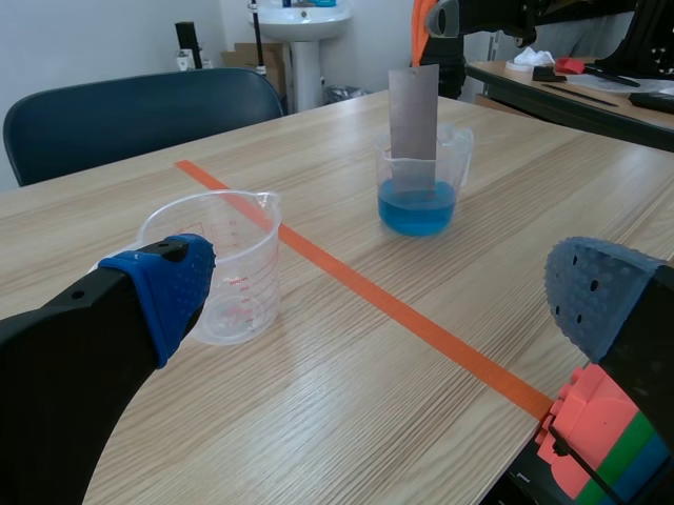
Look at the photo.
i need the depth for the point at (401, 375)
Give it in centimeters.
27.7 centimeters.
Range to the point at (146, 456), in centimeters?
23.0 centimeters.
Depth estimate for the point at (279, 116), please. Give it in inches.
29.6 inches.
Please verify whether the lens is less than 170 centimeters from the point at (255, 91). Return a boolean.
True
